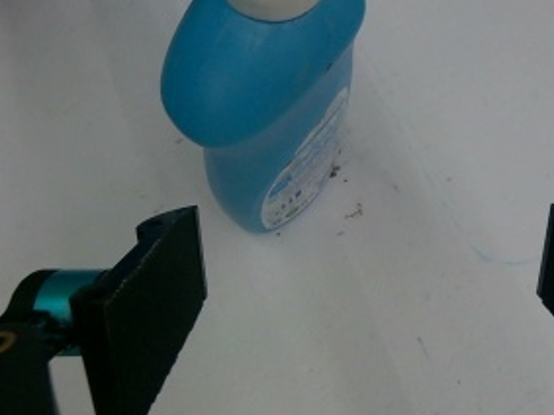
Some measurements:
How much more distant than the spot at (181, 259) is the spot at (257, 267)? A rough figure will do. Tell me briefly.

Just about 189 millimetres.

